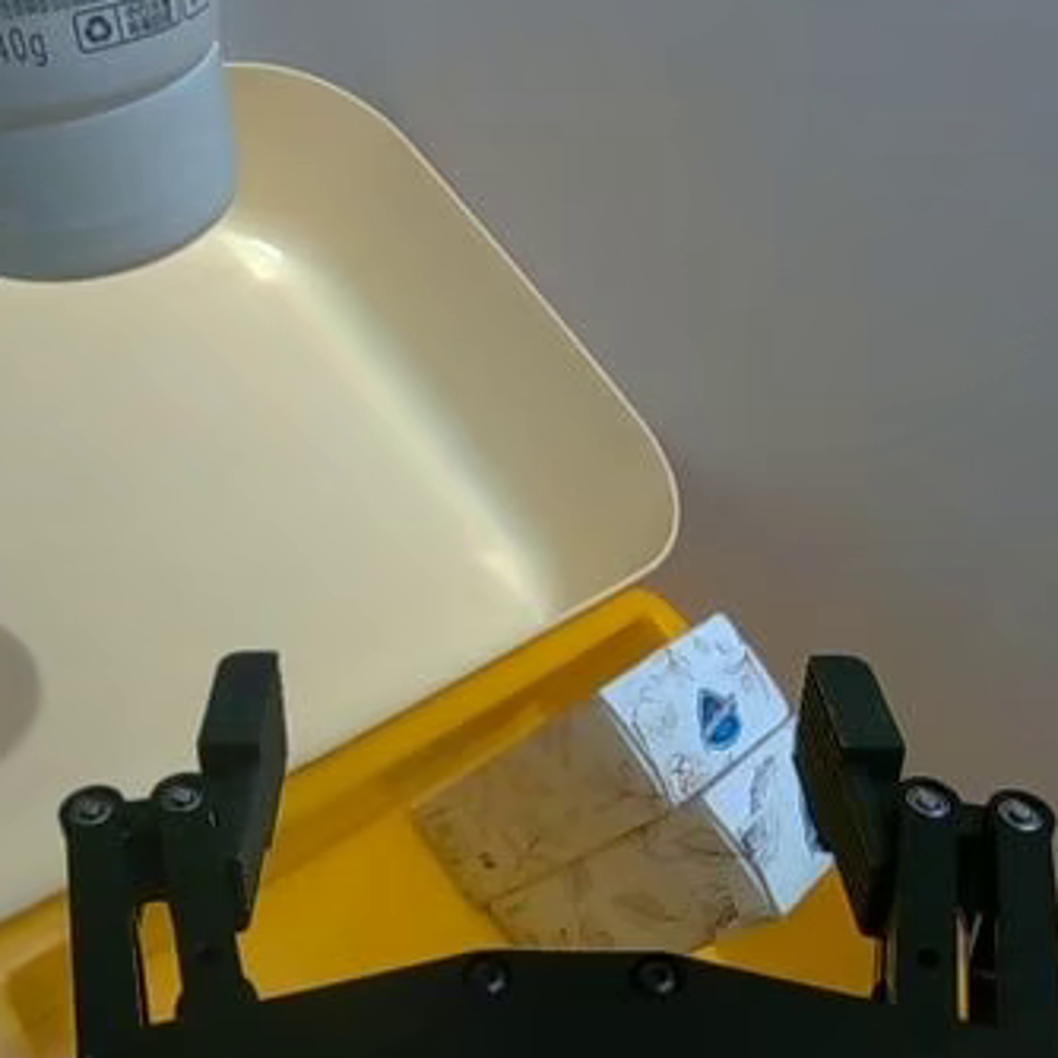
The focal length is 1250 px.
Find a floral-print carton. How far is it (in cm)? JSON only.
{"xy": [669, 723], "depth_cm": 32.1}
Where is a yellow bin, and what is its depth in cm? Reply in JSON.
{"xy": [324, 929], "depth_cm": 35.1}
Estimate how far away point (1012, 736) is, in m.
0.375
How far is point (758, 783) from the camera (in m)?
0.321
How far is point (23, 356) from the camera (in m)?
0.433
